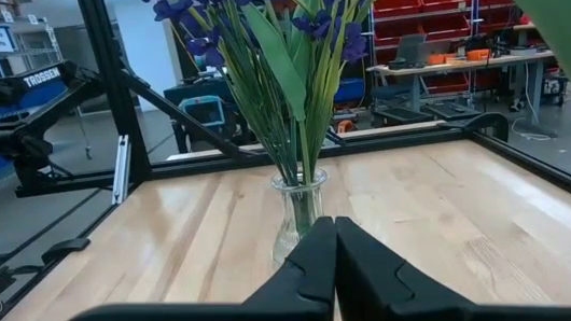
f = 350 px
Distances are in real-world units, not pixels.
(1) How far is the spot at pixel (3, 219) away from the spot at pixel (499, 232)?
Solution: ~3.73m
(2) Compute the depth of the spot at pixel (496, 316) in camera coordinates.
Solution: ~0.03m
(3) Can you estimate how far the spot at pixel (9, 229) is from the spot at pixel (485, 83)?
Solution: ~4.62m
